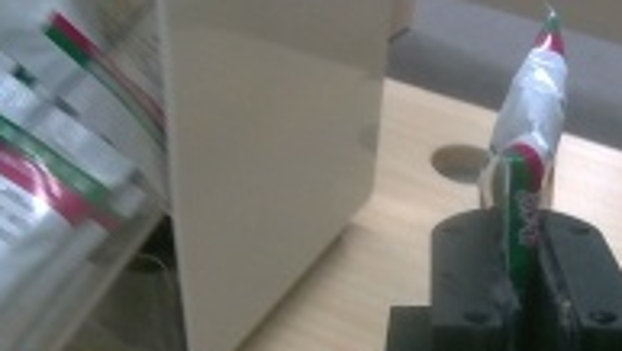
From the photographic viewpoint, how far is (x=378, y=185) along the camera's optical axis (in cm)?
41.8

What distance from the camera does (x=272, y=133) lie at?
0.833 feet

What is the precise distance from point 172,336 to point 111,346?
0.092 ft

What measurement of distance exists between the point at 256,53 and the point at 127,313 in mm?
100

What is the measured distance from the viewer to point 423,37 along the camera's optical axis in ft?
7.165

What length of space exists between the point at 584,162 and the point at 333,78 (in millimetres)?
242

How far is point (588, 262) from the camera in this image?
84mm

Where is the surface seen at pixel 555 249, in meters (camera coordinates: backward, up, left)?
(-0.088, -0.010, -0.032)

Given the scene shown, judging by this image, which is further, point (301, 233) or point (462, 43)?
point (462, 43)

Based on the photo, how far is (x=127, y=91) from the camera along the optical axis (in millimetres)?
197

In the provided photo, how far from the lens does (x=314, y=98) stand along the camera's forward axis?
0.898 ft

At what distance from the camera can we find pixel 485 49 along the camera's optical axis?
6.953ft

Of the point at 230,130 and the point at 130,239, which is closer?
the point at 130,239

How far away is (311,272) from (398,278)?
4.3cm

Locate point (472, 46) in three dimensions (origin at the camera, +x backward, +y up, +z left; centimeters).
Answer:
(-214.7, 40.1, -50.1)

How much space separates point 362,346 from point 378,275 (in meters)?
0.049

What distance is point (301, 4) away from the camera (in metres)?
0.242

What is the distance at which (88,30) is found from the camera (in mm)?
186

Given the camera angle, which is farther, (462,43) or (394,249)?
(462,43)

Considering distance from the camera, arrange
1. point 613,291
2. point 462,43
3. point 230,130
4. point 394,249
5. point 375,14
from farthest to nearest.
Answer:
point 462,43
point 394,249
point 375,14
point 230,130
point 613,291

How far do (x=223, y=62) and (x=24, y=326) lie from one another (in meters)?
0.088

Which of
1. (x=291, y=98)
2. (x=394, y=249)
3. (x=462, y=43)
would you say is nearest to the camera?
(x=291, y=98)

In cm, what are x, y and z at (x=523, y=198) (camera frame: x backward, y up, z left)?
(-9.4, -0.3, -3.0)
